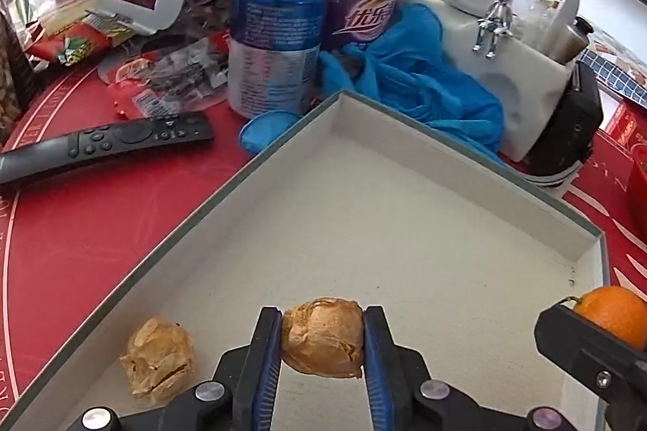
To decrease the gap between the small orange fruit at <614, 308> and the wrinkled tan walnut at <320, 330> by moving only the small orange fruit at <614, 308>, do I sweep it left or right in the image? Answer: Left
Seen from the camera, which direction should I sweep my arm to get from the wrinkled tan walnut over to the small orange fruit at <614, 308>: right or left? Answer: Right
